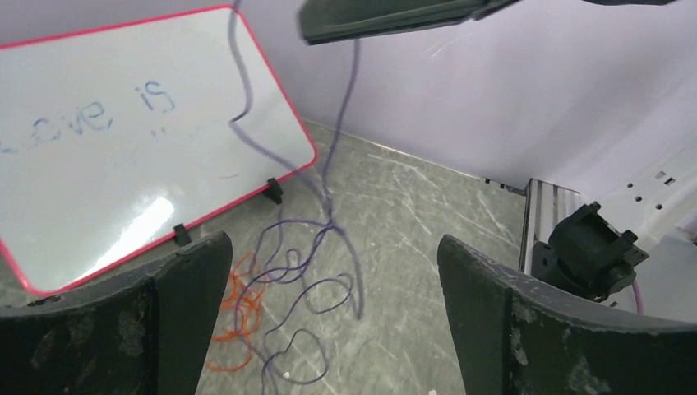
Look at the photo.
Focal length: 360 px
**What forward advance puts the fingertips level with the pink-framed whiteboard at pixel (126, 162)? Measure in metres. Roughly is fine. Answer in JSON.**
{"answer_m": 0.25}

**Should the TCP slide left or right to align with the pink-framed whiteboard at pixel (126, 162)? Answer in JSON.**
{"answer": "left"}

